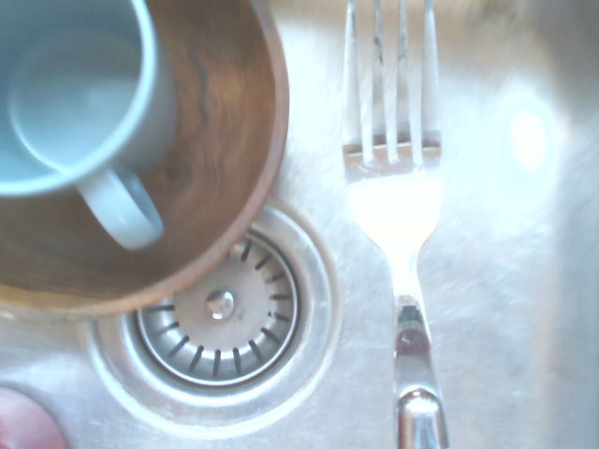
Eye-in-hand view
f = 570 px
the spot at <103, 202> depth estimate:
18 cm.
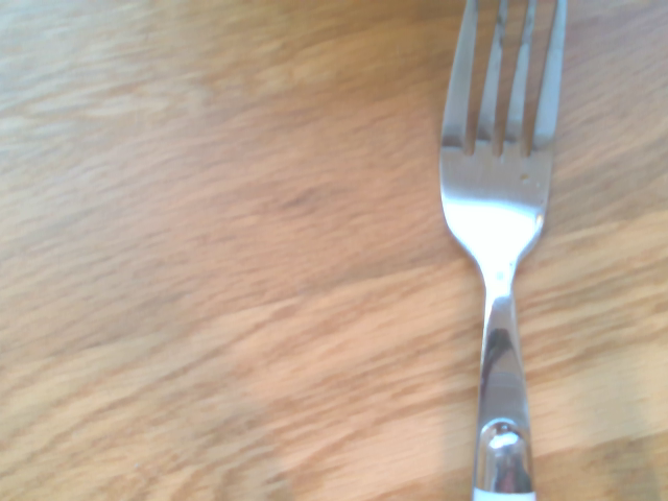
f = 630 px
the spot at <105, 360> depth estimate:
14 cm.
